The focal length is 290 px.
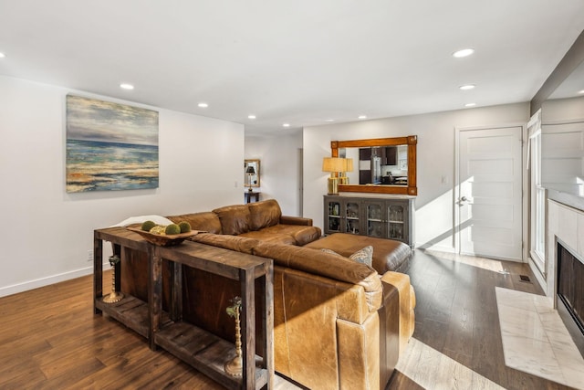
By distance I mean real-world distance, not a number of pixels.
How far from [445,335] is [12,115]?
4.83m

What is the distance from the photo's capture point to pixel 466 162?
15.3 ft

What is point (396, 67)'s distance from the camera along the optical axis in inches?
112

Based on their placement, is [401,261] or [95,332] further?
[401,261]

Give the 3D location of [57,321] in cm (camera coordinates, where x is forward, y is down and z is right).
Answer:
(256, 114, -210)

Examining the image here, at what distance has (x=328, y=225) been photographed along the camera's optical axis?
5.80 m

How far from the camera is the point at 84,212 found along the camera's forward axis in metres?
3.71

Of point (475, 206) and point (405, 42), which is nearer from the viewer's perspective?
point (405, 42)

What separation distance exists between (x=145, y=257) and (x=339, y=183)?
4.17 m

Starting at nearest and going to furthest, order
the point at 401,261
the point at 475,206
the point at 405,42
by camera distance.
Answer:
1. the point at 405,42
2. the point at 401,261
3. the point at 475,206

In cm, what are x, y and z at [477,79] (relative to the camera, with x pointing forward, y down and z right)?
(320, -130, 208)

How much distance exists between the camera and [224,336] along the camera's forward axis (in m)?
2.02

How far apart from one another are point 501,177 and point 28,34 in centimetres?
577

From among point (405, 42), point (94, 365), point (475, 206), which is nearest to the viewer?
point (94, 365)

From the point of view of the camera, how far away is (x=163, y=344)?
6.71 feet

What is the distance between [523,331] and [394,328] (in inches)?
57.6

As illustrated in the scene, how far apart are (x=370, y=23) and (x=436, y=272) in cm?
323

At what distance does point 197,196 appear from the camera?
5188 millimetres

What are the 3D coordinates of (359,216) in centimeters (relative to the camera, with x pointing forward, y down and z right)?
(540, 40, 127)

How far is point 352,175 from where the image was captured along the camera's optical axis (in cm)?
585

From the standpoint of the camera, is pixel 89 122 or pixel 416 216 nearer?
pixel 89 122

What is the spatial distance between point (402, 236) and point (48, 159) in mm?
5187

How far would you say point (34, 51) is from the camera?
248cm
